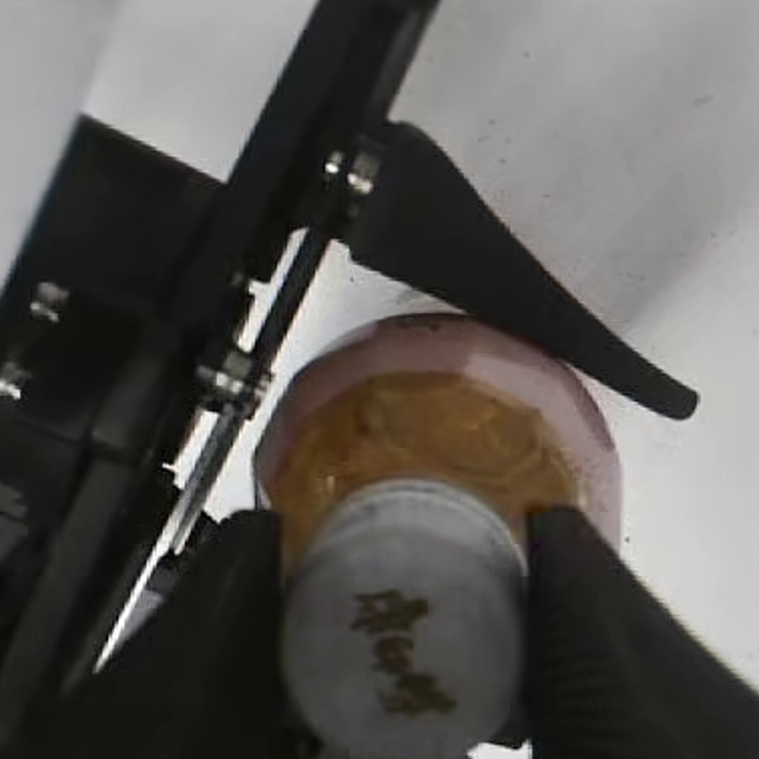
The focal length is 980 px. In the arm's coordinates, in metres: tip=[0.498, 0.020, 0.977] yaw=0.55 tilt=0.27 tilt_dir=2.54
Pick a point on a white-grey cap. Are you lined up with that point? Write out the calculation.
White-grey cap: at (404, 627)
Spot straight below the gripper: (409, 585)
Error right in the picture ~ 0.001 m
Error up in the picture ~ 0.000 m
Picture right, in the arm's axes = (cos(yaw), sin(yaw)) = (cos(0.55), sin(0.55)) = (0.853, 0.523)
Picture up, in the arm's axes = (-sin(yaw), cos(yaw)) = (-0.523, 0.853)
Move = error right * picture right + error up * picture up = 0.001 * (0.853, 0.523) + 0.000 * (-0.523, 0.853) = (0.001, 0.001) m
New position = tip + move = (0.498, 0.020) + (0.001, 0.001) = (0.499, 0.021) m
Length of the move = sqrt(0.001**2 + 0.001**2) = 0.001 m
Lined up (within 0.02 m)? 0.001 < 0.02, so yes
